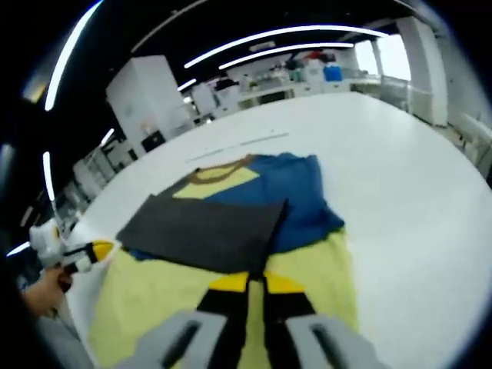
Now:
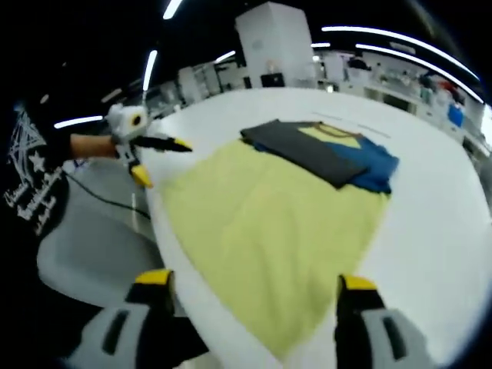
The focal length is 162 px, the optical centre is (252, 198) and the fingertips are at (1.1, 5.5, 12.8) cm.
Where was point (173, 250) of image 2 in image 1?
out of view
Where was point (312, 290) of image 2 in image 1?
out of view
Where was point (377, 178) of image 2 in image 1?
[310, 212]
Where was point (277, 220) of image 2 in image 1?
out of view
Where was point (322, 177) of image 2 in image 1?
[226, 271]
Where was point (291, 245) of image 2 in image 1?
out of view
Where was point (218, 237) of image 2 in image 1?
out of view
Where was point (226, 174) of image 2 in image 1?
[123, 316]
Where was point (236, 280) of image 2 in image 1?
out of view
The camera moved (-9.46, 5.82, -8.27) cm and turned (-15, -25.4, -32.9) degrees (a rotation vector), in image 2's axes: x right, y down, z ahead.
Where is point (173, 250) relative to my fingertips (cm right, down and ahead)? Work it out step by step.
In image 1: out of view, so can't triangulate
Estimated depth ≈ 19.1 cm
Right of the camera ≈ -10.7 cm
Down from the camera ≈ 7.0 cm
From the fingertips = (right, down, depth) − fingertips = (-10.7, 7.0, 19.1) − (1.1, 5.5, 12.8) = (-11.8, 1.5, 6.3) cm
Would the fingertips close on that exact spot? no
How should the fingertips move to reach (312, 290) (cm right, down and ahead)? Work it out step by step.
In image 1: out of view, so can't triangulate
Estimated depth ≈ 12.7 cm
Right of the camera ≈ 5.7 cm
Down from the camera ≈ 8.7 cm
From the fingertips = (right, down, depth) − fingertips = (5.7, 8.7, 12.7) − (1.1, 5.5, 12.8) = (4.6, 3.2, -0.1) cm
Would the fingertips close on that exact spot? no
